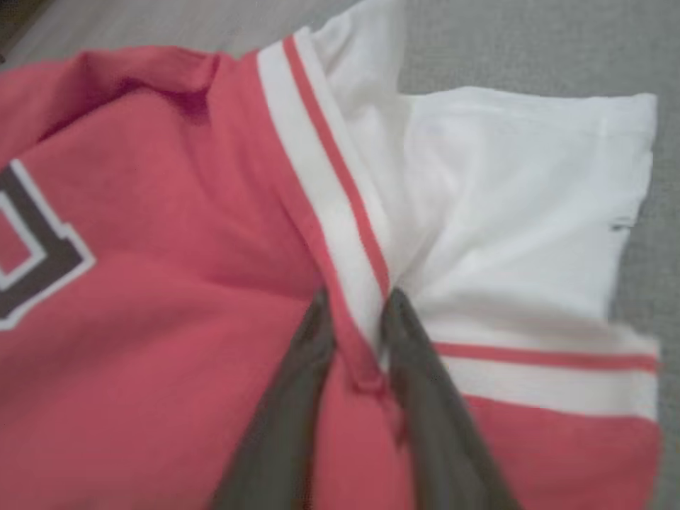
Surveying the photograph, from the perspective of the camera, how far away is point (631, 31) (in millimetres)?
144

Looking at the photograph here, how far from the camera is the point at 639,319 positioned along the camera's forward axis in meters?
0.095

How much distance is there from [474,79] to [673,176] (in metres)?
0.085

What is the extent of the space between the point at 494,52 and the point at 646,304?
12.6 centimetres

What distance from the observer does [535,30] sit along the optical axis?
0.515 feet

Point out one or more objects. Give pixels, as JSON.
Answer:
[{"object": "garment", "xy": [153, 248]}]

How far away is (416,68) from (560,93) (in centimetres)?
6.4

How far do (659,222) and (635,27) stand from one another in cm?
10.3

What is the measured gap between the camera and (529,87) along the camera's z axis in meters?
0.142

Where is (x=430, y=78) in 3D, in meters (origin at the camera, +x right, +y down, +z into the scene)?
(0.042, -0.082, 0.161)

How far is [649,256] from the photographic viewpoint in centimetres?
10.2

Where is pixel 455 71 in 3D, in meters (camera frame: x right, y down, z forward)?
(0.053, -0.084, 0.158)

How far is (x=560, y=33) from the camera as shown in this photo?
0.500ft

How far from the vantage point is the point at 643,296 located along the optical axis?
0.097 meters

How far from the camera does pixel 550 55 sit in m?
0.148
